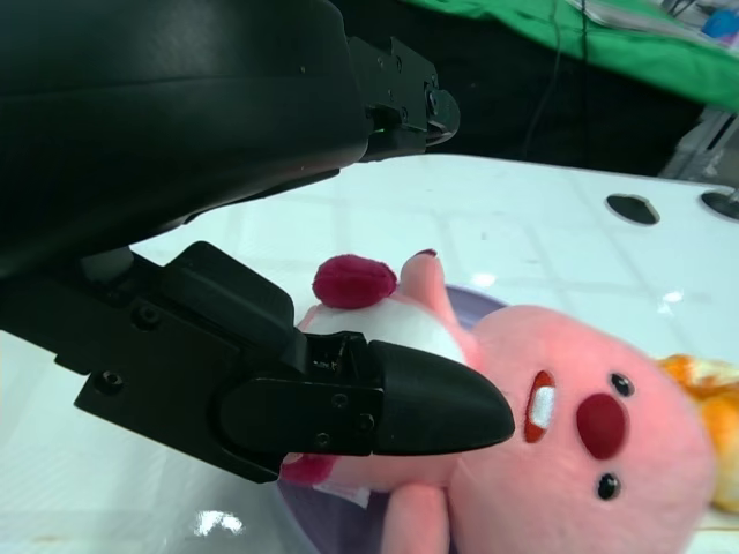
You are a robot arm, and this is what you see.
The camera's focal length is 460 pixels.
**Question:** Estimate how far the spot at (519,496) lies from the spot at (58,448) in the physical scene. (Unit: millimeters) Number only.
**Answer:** 219

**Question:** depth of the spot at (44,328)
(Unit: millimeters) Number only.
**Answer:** 78

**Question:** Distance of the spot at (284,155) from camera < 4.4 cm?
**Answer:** no

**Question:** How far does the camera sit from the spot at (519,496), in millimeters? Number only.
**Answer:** 158

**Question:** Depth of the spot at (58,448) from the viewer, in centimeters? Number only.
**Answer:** 22.6

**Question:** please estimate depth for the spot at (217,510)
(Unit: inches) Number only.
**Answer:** 8.6

